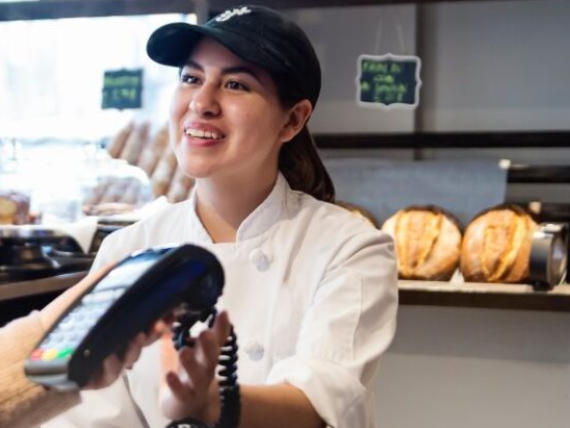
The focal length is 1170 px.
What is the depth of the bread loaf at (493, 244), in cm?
263.3
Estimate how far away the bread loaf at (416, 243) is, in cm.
271.1
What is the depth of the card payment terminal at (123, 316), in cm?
79.7
